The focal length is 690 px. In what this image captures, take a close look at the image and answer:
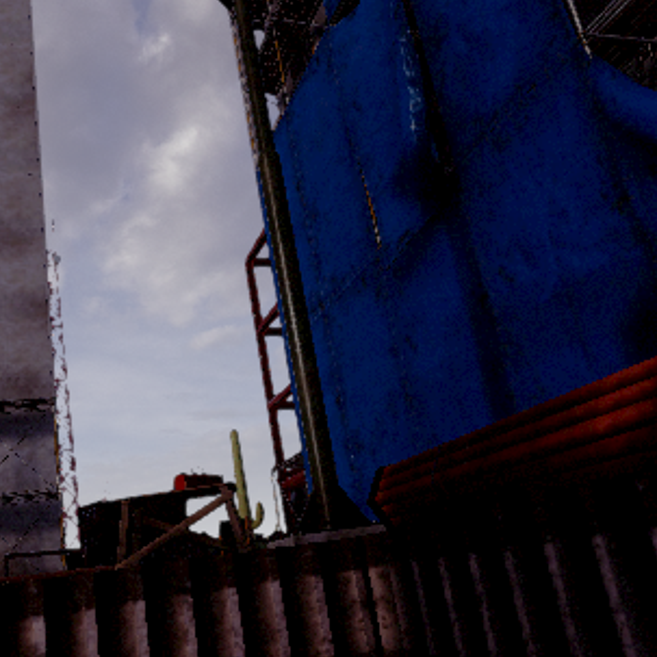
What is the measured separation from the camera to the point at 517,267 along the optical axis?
586 inches

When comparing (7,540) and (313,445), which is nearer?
(313,445)

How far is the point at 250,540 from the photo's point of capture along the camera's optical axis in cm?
2639

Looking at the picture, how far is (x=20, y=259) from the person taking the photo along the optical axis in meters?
31.9

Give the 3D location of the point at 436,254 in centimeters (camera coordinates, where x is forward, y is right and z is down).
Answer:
(1747, 253, -173)

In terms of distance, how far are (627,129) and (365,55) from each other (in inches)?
387

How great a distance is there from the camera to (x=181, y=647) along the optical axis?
22.6 feet

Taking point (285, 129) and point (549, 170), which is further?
point (285, 129)

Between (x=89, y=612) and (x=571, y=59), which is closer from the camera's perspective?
(x=89, y=612)

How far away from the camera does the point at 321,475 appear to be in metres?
8.96

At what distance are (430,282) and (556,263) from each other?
4.25 meters

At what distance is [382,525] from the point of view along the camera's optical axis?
28.4 feet

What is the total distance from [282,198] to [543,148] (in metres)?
6.29

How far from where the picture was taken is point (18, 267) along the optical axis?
31699 millimetres

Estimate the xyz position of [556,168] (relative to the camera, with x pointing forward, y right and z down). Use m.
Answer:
(13.89, 4.19, -2.97)

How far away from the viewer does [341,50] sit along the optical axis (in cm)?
2139

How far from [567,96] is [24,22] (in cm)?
3362

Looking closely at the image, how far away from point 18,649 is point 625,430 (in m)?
5.79

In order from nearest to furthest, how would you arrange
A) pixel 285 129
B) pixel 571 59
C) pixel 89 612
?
pixel 89 612 < pixel 571 59 < pixel 285 129

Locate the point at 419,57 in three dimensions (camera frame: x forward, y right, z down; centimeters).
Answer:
(1907, 226, -705)

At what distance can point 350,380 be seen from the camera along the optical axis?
71.7 feet

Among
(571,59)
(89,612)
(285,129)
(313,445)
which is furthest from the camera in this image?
(285,129)

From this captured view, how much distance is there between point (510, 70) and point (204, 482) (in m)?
10.7
